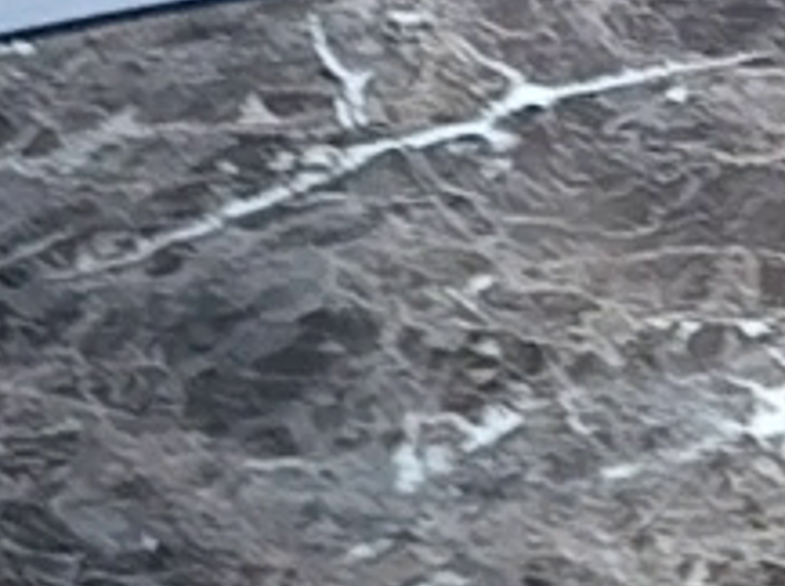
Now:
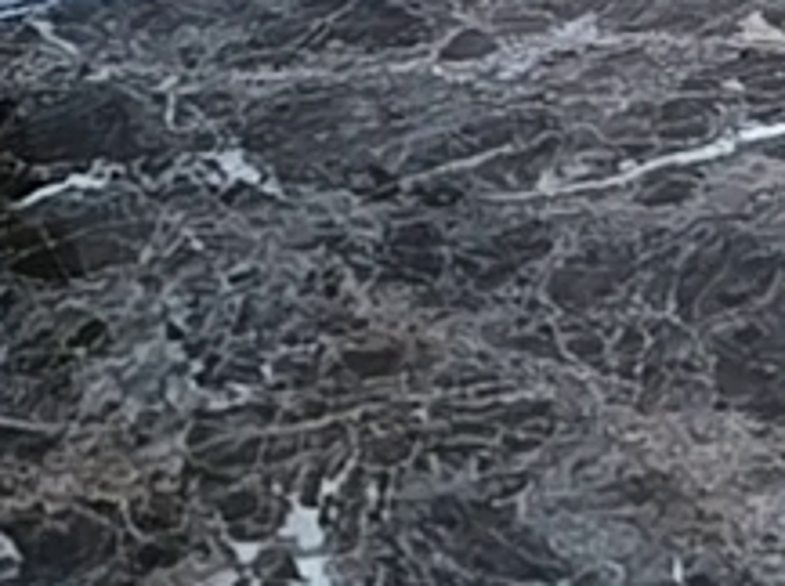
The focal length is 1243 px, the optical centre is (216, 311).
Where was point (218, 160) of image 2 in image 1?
out of view
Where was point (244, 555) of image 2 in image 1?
out of view
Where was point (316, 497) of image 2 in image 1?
out of view
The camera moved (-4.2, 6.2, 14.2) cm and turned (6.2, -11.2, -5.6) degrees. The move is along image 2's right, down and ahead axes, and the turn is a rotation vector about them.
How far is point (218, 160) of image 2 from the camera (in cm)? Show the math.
Same point in image 1: out of view, so can't triangulate
Depth by eye: about 33.8 cm
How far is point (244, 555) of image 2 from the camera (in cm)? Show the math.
Same point in image 1: out of view, so can't triangulate
Depth by eye: about 24.2 cm
